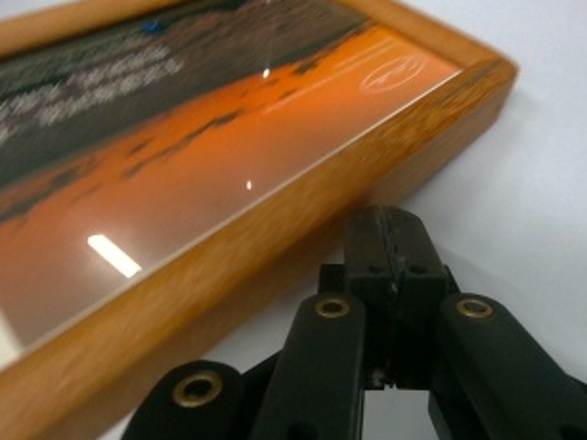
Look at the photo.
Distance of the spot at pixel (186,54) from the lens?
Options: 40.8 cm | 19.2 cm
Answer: 19.2 cm
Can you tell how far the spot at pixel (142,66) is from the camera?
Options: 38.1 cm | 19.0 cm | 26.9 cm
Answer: 19.0 cm
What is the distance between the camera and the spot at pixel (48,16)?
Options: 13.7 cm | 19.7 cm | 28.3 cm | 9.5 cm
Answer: 19.7 cm
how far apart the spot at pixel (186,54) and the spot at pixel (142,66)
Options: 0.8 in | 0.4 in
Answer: 0.8 in
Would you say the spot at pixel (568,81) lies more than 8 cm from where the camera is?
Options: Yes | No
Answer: Yes
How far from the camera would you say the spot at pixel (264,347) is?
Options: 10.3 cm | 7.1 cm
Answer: 10.3 cm
